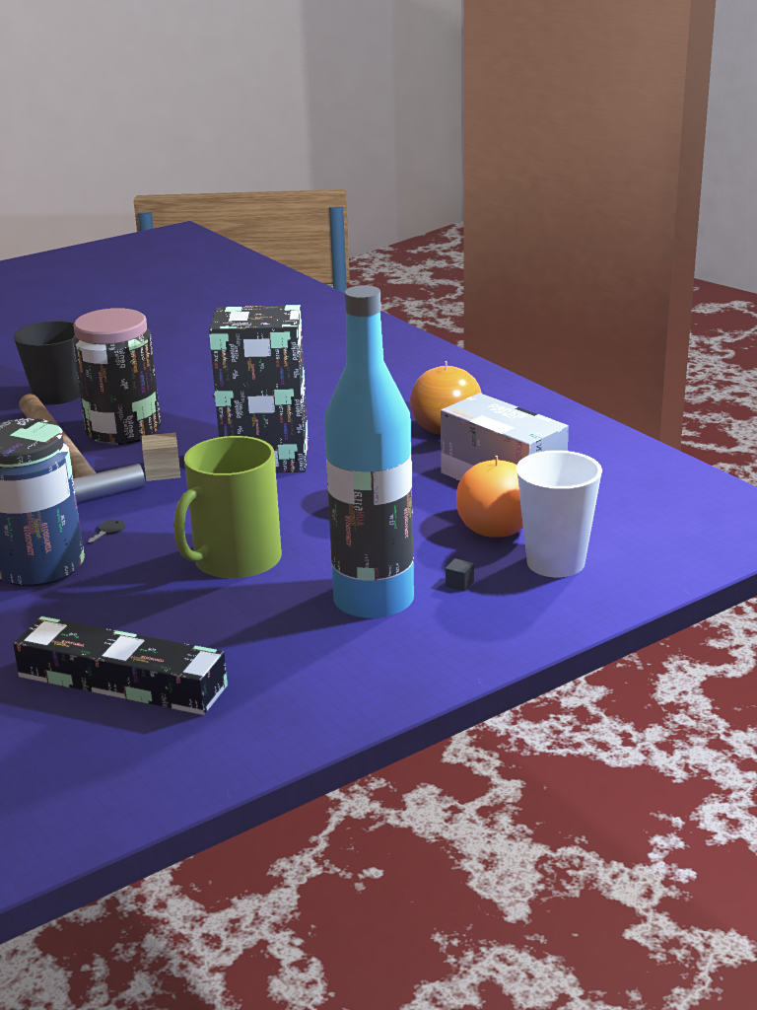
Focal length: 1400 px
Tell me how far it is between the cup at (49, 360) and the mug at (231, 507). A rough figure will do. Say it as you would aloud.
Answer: Fifty centimetres.
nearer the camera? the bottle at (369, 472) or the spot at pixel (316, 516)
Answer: The bottle at (369, 472).
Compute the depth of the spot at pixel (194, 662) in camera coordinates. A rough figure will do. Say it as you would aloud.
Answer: One hundred seventeen centimetres.
